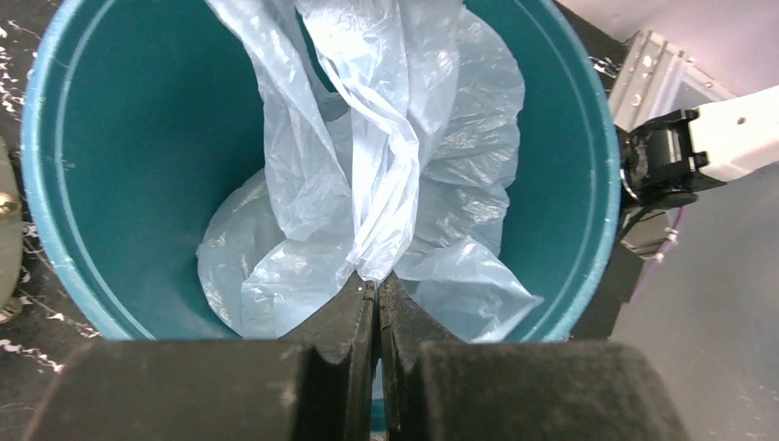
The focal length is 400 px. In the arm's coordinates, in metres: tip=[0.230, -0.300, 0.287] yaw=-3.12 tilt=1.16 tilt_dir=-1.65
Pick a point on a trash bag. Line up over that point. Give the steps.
Trash bag: at (390, 153)
Going straight down, the gripper lands at: (376, 271)
Offset right in the picture ≈ 0.000 m
Offset up in the picture ≈ 0.038 m
Picture right, in the arm's axes = (cos(yaw), sin(yaw)) = (cos(-3.12), sin(-3.12)) = (-1.000, -0.022)
Picture up, in the arm's axes = (-sin(yaw), cos(yaw)) = (0.022, -1.000)
Move = offset right * picture right + offset up * picture up = 0.000 * (-1.000, -0.022) + 0.038 * (0.022, -1.000) = (0.001, -0.038) m
New position = tip + move = (0.230, -0.300) + (0.001, -0.038) = (0.231, -0.338) m
Distance to move = sqrt(0.001^2 + (-0.038)^2) = 0.038 m
Already lined up (within 0.02 m)? 0.038 >= 0.02, so no
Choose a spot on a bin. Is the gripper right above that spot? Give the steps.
Bin: at (141, 124)
Going straight down, the gripper lands at: (376, 271)
Offset right in the picture ≈ -0.108 m
Offset up in the picture ≈ 0.077 m
Picture right, in the arm's axes = (cos(yaw), sin(yaw)) = (cos(-3.12), sin(-3.12)) = (-1.000, -0.022)
Picture up, in the arm's axes = (-sin(yaw), cos(yaw)) = (0.022, -1.000)
Move = offset right * picture right + offset up * picture up = -0.108 * (-1.000, -0.022) + 0.077 * (0.022, -1.000) = (0.110, -0.075) m
New position = tip + move = (0.230, -0.300) + (0.110, -0.075) = (0.340, -0.375) m
Distance to move = sqrt(0.110^2 + (-0.075)^2) = 0.133 m
Lined up (within 0.02 m)? 0.133 >= 0.02, so no
